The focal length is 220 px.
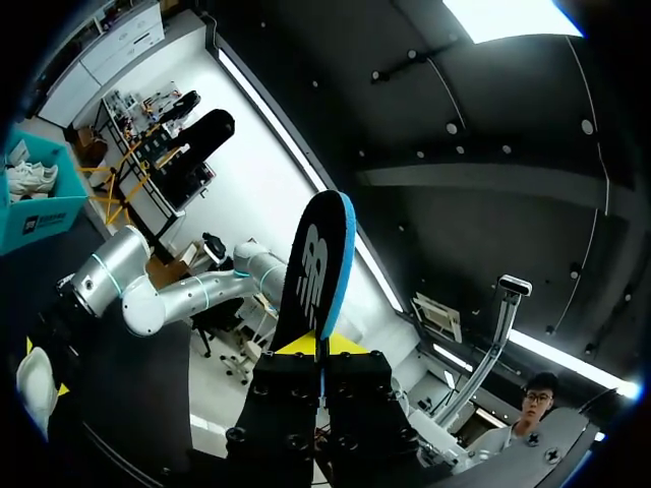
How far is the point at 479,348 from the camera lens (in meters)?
3.005

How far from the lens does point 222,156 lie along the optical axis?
2.641 m

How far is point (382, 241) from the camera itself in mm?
3713

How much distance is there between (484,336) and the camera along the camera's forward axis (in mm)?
2992

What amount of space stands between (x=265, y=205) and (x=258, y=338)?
2142 mm

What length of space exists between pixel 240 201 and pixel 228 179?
0.383 m

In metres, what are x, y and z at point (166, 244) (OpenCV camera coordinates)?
(-2.277, -0.070, 2.505)

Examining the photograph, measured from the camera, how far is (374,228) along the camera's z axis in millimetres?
3580

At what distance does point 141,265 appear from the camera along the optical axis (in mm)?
308

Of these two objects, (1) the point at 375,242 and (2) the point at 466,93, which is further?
(1) the point at 375,242

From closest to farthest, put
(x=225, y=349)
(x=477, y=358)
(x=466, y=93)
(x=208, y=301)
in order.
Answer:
(x=208, y=301) < (x=466, y=93) < (x=225, y=349) < (x=477, y=358)

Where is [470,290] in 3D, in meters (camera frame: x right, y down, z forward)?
(2.428, 0.678, 2.917)

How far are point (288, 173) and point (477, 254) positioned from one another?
10.031 ft

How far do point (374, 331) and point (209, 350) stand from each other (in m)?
3.643

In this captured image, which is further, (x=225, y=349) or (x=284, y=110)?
(x=284, y=110)

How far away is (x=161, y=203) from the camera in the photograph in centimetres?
236.5

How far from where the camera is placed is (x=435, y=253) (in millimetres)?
3269

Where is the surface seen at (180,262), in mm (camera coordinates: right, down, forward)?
(-1617, 152, 2039)

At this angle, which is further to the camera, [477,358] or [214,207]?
[477,358]

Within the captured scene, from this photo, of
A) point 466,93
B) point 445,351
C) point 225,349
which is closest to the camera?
point 466,93

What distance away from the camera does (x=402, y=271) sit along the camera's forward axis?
402.9 cm

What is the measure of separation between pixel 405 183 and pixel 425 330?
3504mm

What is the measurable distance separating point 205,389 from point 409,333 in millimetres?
4465
